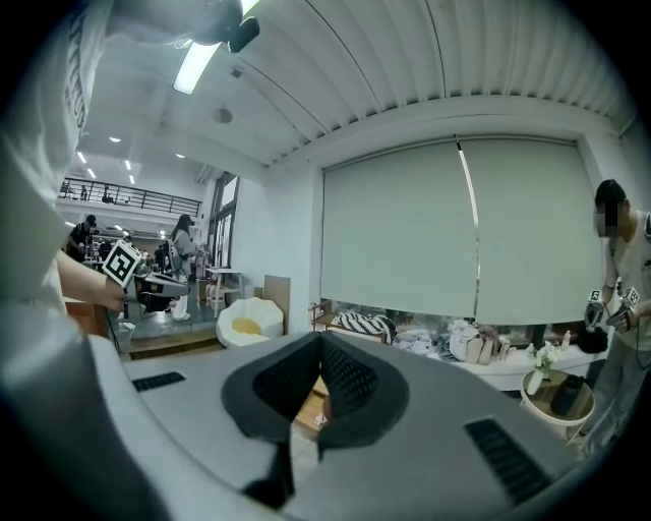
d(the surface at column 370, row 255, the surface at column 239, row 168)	2.39m.
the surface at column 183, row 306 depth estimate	1.78m.
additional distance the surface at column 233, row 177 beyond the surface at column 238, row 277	1.99m.
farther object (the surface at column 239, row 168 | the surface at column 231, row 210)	The surface at column 231, row 210.
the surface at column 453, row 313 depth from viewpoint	1.12m.
